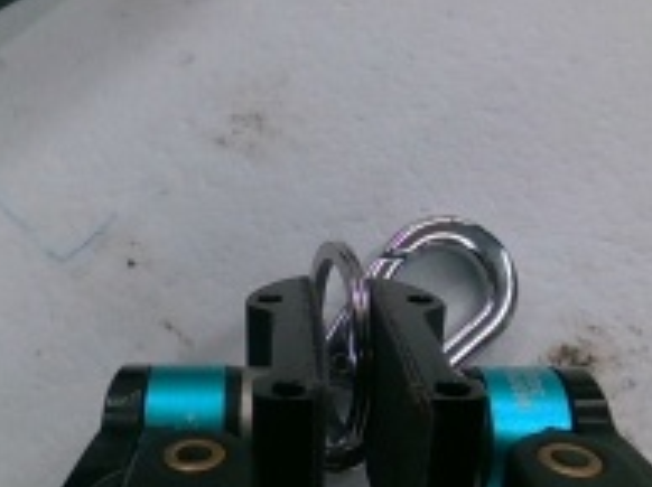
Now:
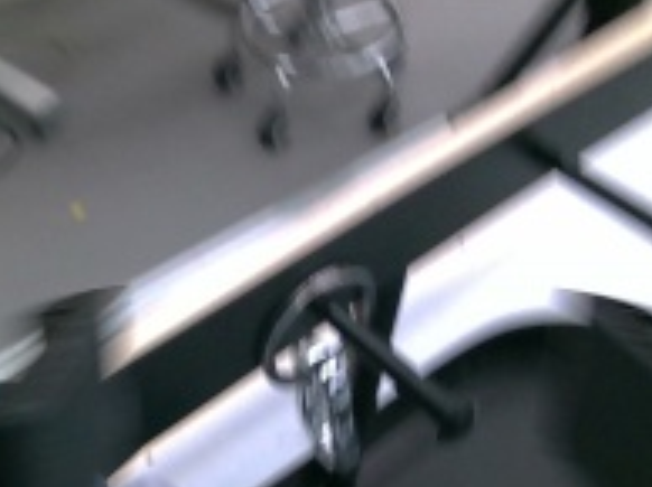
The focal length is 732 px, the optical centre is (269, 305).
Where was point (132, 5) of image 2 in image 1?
out of view
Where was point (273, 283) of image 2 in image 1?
moved
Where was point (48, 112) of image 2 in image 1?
out of view
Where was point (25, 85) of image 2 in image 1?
out of view
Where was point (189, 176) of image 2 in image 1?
out of view
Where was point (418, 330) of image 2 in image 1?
out of view
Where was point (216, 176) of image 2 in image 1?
out of view
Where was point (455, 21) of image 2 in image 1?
out of view
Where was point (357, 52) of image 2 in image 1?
out of view
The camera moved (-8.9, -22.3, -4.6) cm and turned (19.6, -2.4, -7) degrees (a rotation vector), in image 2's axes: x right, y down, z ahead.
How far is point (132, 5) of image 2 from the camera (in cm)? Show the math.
Match in image 1: out of view, so can't triangulate
Depth: about 176.6 cm
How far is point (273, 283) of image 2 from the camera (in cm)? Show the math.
Match in image 1: it moved, so can't triangulate
Depth: about 13.6 cm
